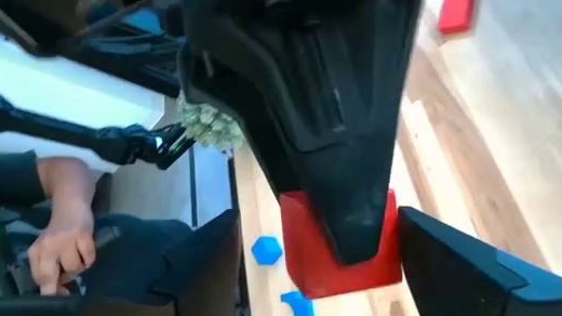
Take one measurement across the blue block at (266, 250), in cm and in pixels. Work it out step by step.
True size ≈ 4.3 cm
Endpoints: (260, 237), (273, 263)
Size in the image = sqrt((273 - 260)^2 + (263 - 237)^2) = 29 px
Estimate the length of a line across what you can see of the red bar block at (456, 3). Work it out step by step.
True size ≈ 3.4 cm
Endpoints: (443, 1), (474, 7)
Size in the image = sqrt((474 - 443)^2 + (7 - 1)^2) = 32 px
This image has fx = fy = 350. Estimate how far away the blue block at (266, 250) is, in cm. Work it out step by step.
Depth = focal length * true size / size in the image = 350 * 4.3 / 29 = 51.9 cm
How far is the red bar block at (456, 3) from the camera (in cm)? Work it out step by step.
Depth = focal length * true size / size in the image = 350 * 3.4 / 32 = 37.2 cm
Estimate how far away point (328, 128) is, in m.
0.092
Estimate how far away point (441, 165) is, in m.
0.381
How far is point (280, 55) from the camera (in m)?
0.090
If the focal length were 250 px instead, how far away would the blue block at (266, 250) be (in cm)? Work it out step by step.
Depth = focal length * true size / size in the image = 250 * 4.3 / 29 = 37.1 cm
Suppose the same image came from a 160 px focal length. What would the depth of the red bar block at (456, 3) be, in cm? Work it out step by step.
Depth = focal length * true size / size in the image = 160 * 3.4 / 32 = 17.0 cm
